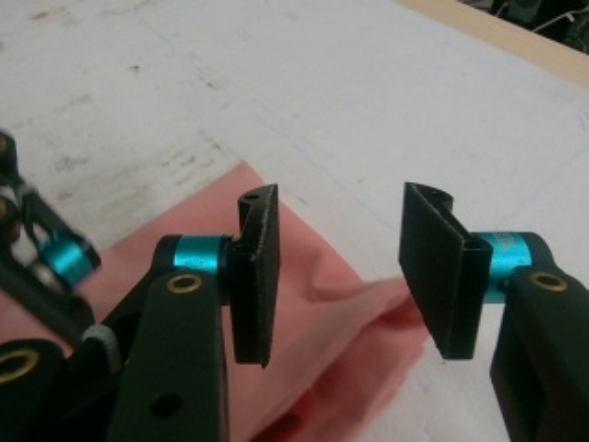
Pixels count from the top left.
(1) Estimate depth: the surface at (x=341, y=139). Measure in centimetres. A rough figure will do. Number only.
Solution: 27
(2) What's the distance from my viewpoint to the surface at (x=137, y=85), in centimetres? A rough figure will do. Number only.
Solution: 32
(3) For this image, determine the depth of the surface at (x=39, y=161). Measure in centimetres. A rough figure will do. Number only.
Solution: 27
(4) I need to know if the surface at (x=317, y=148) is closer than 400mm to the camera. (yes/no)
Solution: Yes.
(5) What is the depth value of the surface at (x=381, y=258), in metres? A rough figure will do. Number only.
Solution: 0.21
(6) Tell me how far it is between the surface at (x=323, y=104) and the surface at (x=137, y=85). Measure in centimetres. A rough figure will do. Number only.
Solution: 15
